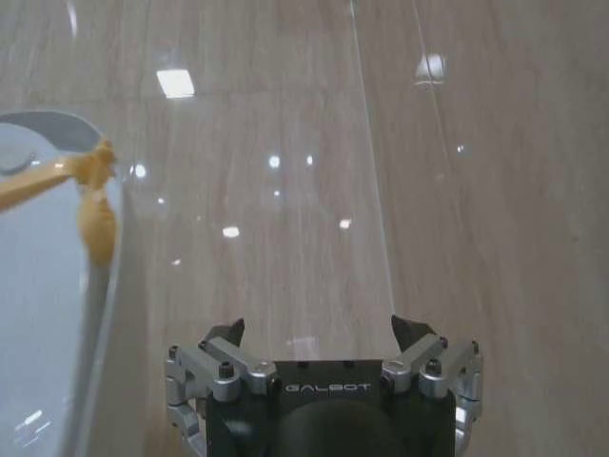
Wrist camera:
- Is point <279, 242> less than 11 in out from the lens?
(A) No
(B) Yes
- (A) No
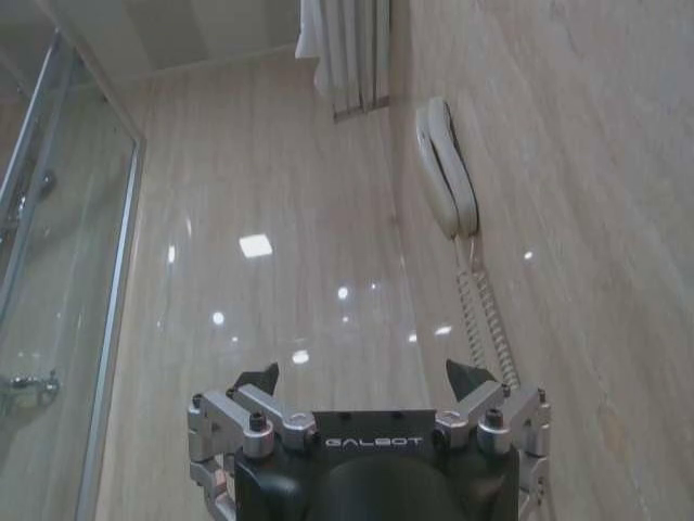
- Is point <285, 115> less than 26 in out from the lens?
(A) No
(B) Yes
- (A) No
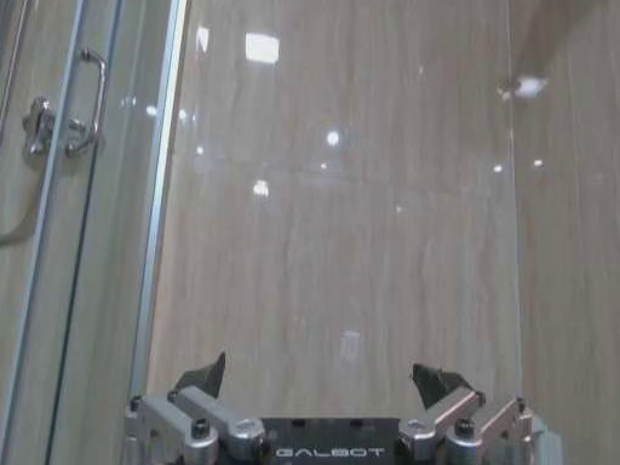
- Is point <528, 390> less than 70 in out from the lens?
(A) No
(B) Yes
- (B) Yes
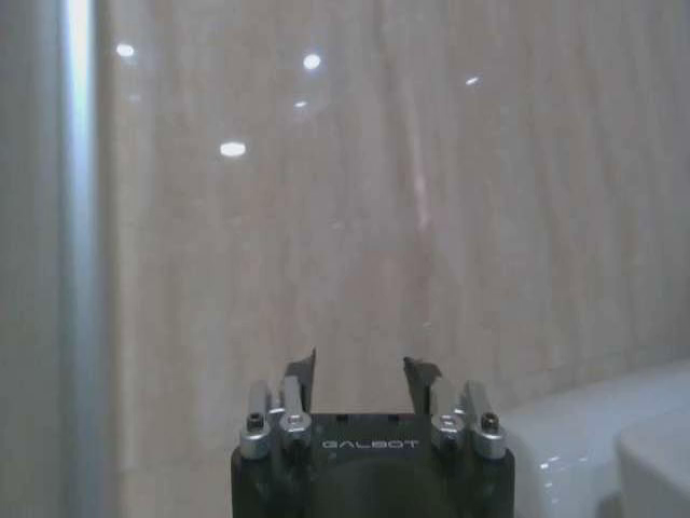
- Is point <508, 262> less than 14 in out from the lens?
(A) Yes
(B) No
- (B) No
